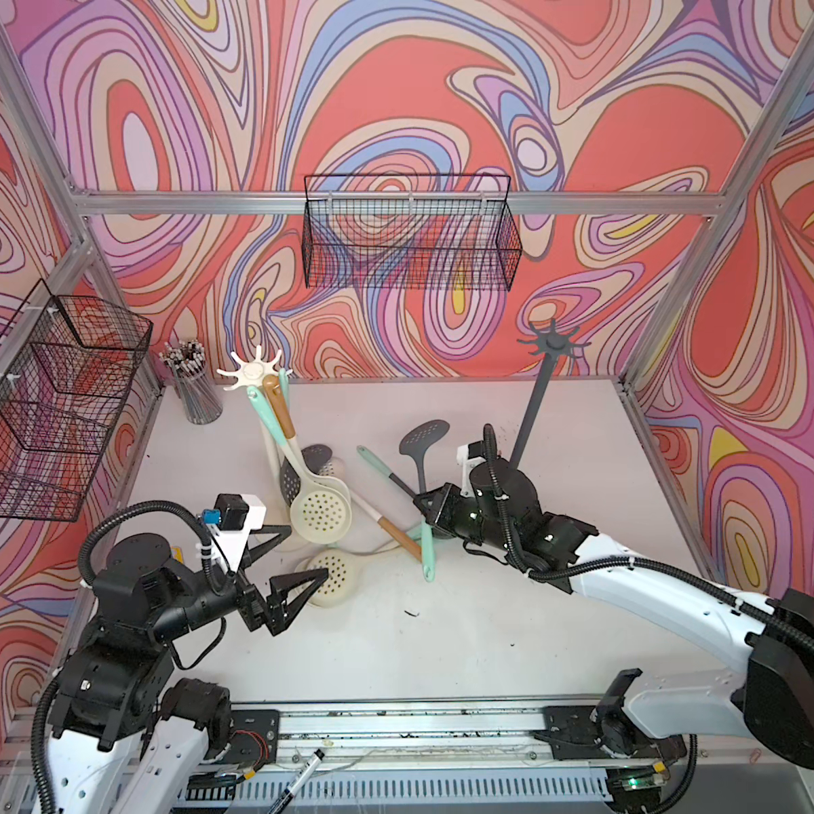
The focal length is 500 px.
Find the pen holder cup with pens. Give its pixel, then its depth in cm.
(184, 361), 101.2 cm
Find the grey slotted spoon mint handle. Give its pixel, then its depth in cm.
(371, 458), 107.5 cm
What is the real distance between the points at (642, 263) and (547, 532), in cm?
71.9
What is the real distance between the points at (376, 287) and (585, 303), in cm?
46.8
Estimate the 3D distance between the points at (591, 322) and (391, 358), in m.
0.47
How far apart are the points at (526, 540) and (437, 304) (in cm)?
64.7
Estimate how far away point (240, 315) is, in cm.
112.1
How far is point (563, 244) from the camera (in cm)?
100.2
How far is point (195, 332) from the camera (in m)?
1.15
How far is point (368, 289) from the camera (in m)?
1.08
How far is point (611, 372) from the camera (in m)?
1.27
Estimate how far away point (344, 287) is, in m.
1.08
